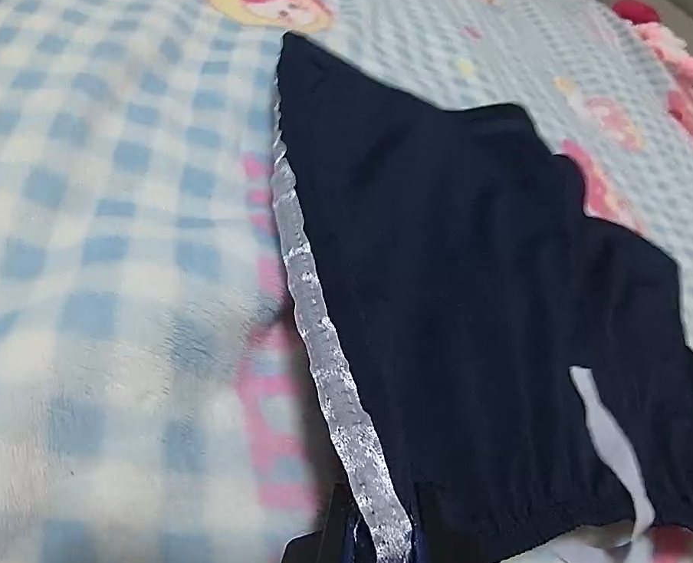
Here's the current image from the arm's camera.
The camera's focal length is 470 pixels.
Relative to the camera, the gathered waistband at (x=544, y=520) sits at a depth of 15.9 cm.
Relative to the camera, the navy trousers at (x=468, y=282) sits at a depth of 21.5 cm.
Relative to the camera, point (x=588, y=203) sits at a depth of 39.5 cm.
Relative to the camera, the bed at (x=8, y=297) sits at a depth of 12.1 cm.
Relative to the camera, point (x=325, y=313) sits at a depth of 15.0 cm.
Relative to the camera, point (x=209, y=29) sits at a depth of 26.5 cm.
